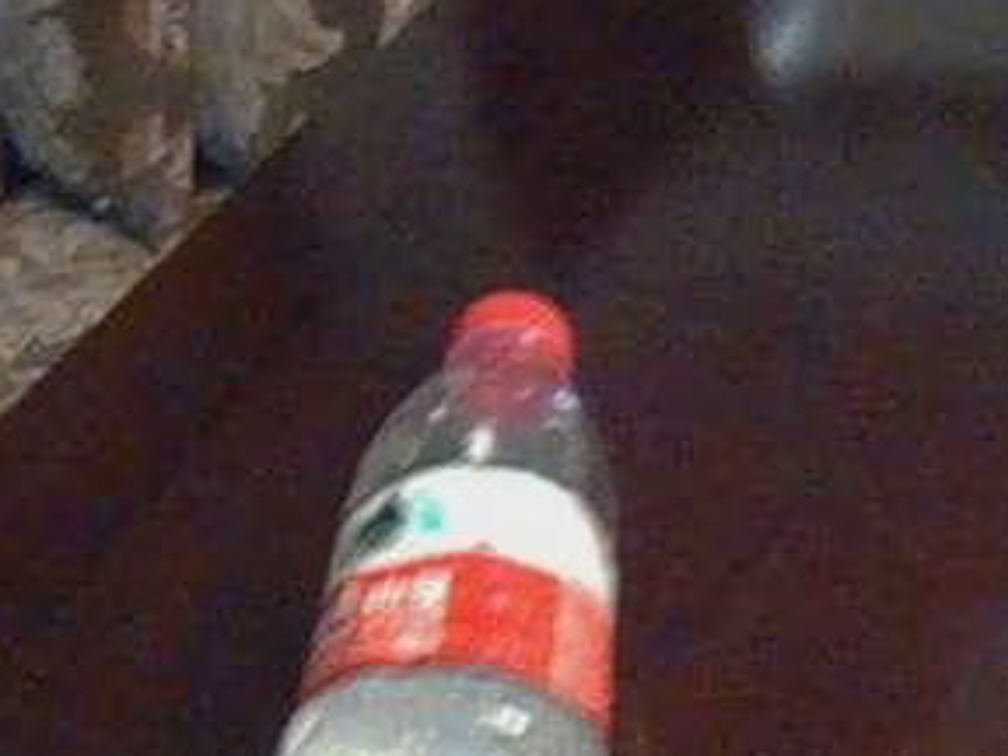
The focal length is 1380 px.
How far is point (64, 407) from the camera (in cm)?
44.1
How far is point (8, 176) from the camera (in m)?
1.399
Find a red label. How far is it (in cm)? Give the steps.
Location: (470, 607)
Endpoints: (322, 620), (611, 644)
Size in the image = √((611 − 322)² + (644 − 620)²) = 290 px
Physical size ≈ 5.7 cm
Depth = focal length × physical size ÷ size in the image = 1380 × 5.7 ÷ 290 = 27.1 cm
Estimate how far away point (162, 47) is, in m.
1.219
